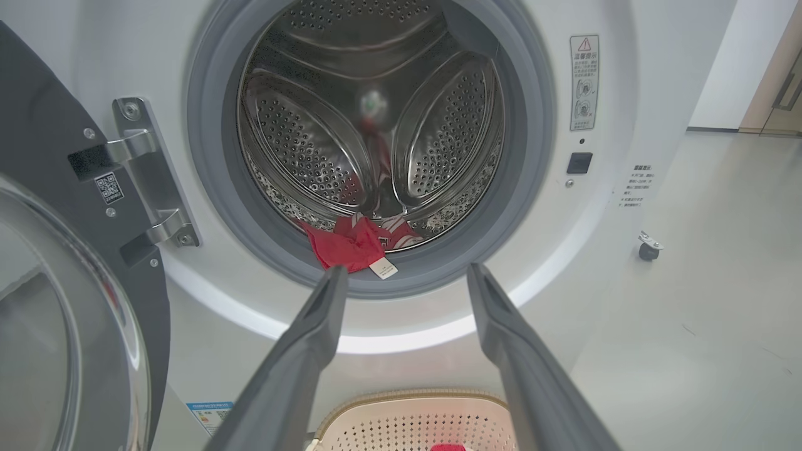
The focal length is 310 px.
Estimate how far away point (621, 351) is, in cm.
64.6
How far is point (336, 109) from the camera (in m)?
0.54
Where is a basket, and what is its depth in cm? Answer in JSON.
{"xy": [408, 420], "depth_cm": 42.5}
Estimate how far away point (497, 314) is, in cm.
7.7
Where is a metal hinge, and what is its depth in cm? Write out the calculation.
Position in the image: (135, 151)
Edge pixels: (117, 99), (169, 240)
Span in pixels = √((169 - 117)² + (240 - 99)²) = 150 px
True span ≈ 11.8 cm
Depth = focal length × true span / span in pixels = 310 × 11.8 / 150 = 24.4 cm
